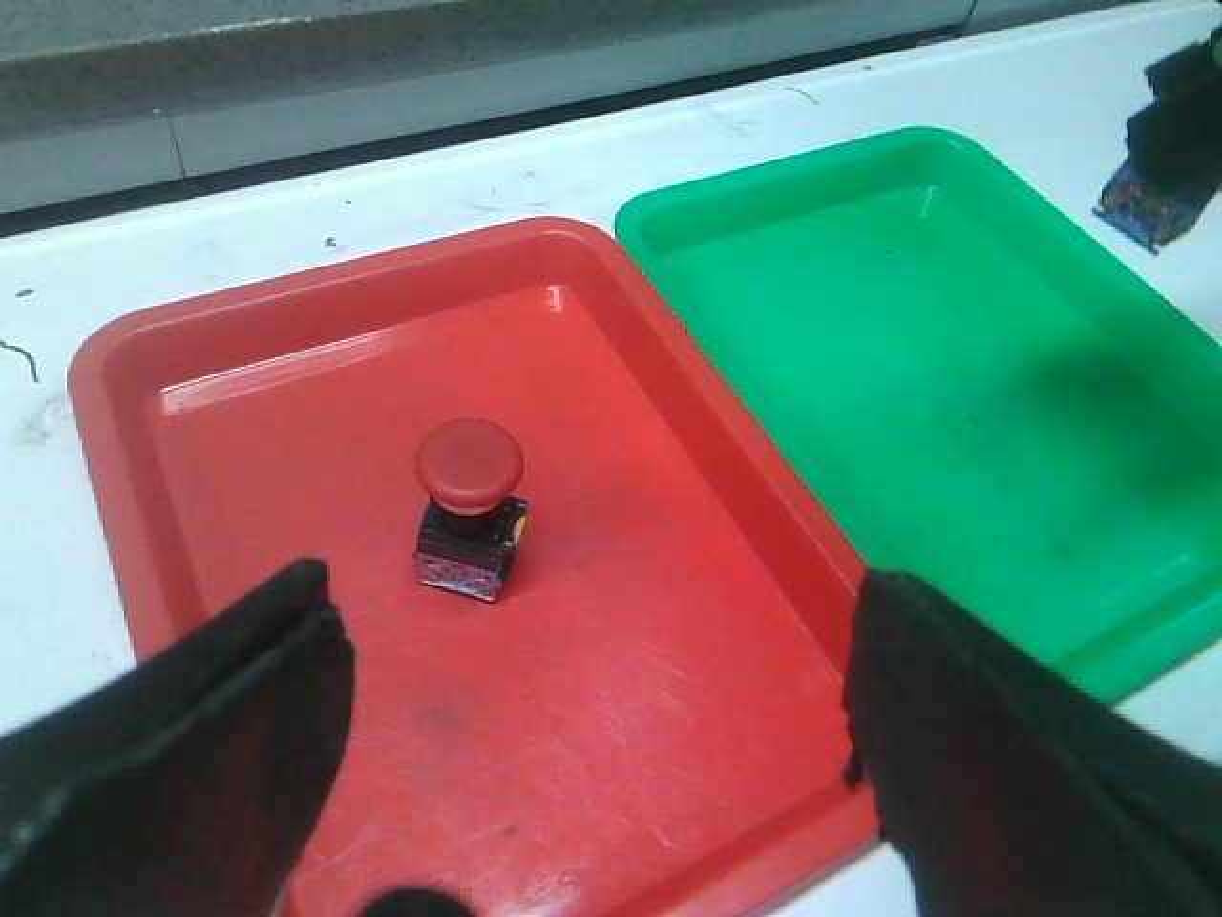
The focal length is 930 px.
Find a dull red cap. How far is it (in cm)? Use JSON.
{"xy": [468, 463], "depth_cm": 32.9}
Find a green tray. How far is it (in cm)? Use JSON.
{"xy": [995, 405], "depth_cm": 48.2}
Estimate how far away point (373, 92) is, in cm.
52.3
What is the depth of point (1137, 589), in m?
0.42
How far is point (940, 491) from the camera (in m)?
0.44
